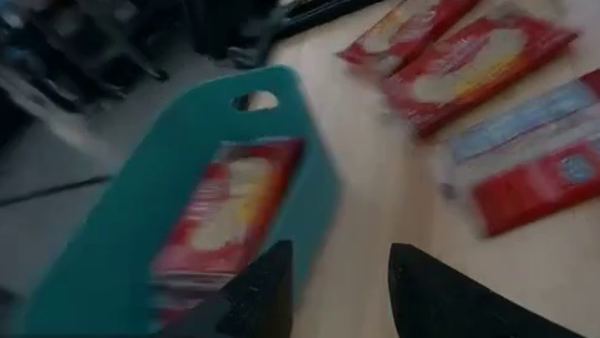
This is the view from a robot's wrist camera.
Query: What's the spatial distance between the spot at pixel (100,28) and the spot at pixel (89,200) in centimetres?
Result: 149.3 centimeters.
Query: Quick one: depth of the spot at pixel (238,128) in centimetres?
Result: 43.6 centimeters.
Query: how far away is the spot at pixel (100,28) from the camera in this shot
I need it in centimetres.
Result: 330.1 centimeters.
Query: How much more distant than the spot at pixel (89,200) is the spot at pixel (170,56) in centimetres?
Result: 106.4 centimeters.
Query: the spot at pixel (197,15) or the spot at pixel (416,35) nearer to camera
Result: The spot at pixel (197,15).
